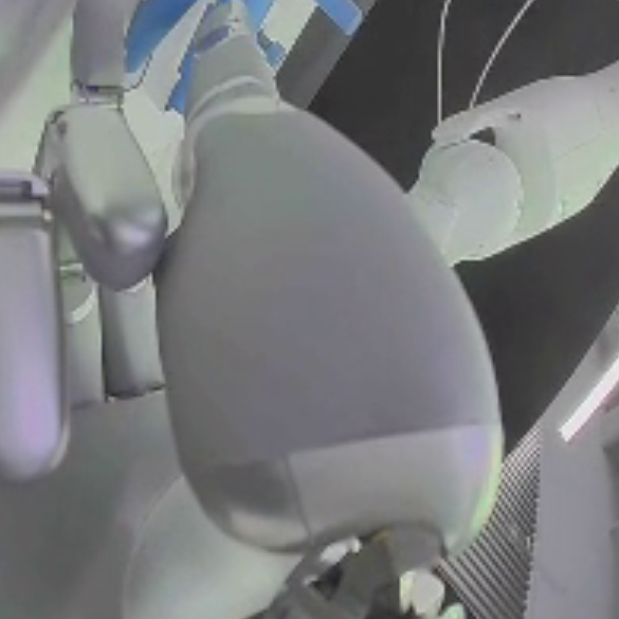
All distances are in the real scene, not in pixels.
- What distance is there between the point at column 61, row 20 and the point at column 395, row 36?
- about 71.8 centimetres
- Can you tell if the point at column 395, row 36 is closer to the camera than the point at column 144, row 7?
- nope
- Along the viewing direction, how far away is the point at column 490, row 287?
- about 109.9 centimetres
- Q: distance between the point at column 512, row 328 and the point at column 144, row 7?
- about 118.4 centimetres
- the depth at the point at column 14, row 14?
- about 7.9 centimetres
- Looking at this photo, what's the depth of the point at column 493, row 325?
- about 113.4 centimetres
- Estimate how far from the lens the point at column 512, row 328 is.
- about 113.3 centimetres
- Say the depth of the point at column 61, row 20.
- about 9.7 centimetres
